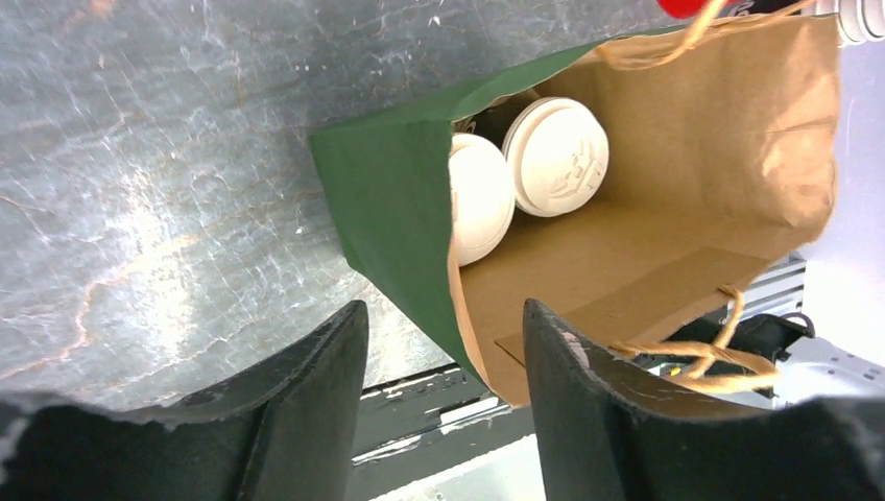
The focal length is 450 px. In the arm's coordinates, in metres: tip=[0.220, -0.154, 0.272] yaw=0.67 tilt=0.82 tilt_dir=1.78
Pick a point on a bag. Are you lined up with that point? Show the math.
Bag: pixel (714, 110)
Spot straight below the gripper: (313, 228)
Offset right in the image ≈ 0.205 m
Offset up in the image ≈ 0.082 m
Image right, in the arm's axes = (cos(yaw), sin(yaw)) = (cos(0.67), sin(0.67)) = (0.784, 0.621)
Image up, in the arm's axes = (-sin(yaw), cos(yaw)) = (-0.621, 0.784)
Move = offset right × image right + offset up × image up = 0.205 × (0.784, 0.621) + 0.082 × (-0.621, 0.784) = (0.110, 0.192) m
Goal = tip + move = (0.220, -0.154) + (0.110, 0.192) = (0.330, 0.038) m
Length of the move = √(0.110² + 0.192²) = 0.221 m
Lined up (within 0.02 m)? 0.221 ≥ 0.02, so no
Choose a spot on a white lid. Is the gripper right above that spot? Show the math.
White lid: pixel (480, 177)
Spot straight below the gripper: (313, 228)
Offset right in the image ≈ 0.084 m
Offset up in the image ≈ 0.042 m
Image right, in the arm's axes = (cos(yaw), sin(yaw)) = (cos(0.67), sin(0.67)) = (0.784, 0.621)
Image up, in the arm's axes = (-sin(yaw), cos(yaw)) = (-0.621, 0.784)
Move = offset right × image right + offset up × image up = 0.084 × (0.784, 0.621) + 0.042 × (-0.621, 0.784) = (0.040, 0.085) m
Goal = tip + move = (0.220, -0.154) + (0.040, 0.085) = (0.260, -0.069) m
Length of the move = √(0.040² + 0.085²) = 0.094 m
Lined up (within 0.02 m)? 0.094 ≥ 0.02, so no
